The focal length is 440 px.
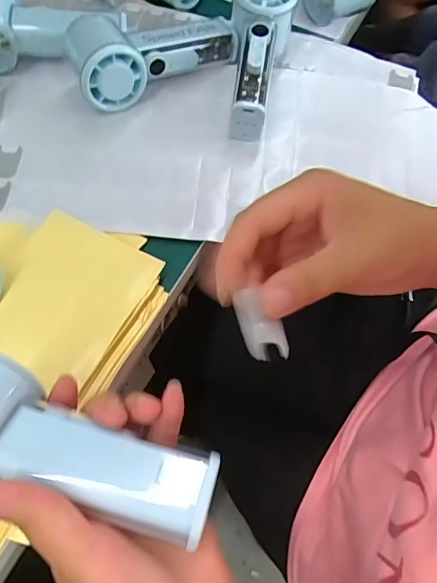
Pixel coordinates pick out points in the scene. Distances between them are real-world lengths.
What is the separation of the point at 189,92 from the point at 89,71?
0.10 m

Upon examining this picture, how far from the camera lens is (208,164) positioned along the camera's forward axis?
383 mm

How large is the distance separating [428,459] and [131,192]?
0.29m

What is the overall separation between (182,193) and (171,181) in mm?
17

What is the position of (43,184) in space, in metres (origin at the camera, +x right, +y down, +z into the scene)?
(-0.149, -0.091, 0.376)

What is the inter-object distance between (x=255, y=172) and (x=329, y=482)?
282 millimetres

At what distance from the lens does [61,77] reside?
41.8cm

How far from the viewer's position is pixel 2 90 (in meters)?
0.40

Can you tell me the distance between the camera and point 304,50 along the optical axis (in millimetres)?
448

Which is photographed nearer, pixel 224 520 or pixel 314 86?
pixel 314 86

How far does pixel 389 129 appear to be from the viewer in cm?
41.3

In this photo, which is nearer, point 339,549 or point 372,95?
point 339,549

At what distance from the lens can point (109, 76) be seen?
371 millimetres

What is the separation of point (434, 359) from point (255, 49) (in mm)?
304

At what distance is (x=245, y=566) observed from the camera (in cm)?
50.8

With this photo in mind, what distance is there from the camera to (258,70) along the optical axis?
14.71 inches

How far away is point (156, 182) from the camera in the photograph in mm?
380

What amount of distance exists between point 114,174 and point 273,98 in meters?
0.16

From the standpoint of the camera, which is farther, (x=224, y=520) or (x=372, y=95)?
(x=224, y=520)

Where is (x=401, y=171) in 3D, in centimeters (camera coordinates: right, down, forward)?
(17.4, -11.4, 41.9)

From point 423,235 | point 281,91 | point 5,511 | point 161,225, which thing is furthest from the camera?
point 281,91

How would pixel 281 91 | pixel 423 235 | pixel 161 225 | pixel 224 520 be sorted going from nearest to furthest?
pixel 423 235
pixel 161 225
pixel 281 91
pixel 224 520

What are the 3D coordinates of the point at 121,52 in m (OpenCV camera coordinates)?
(-0.080, -0.196, 0.364)
